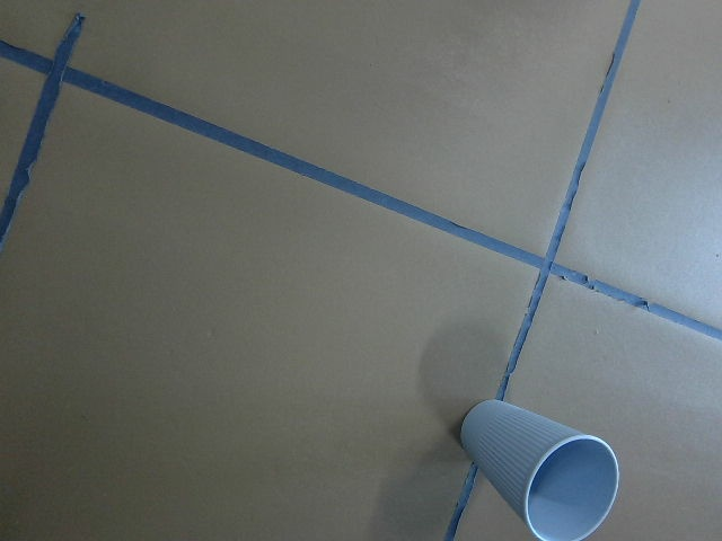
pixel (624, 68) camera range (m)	0.469
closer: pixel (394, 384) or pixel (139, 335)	pixel (139, 335)
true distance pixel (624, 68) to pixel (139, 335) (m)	0.462
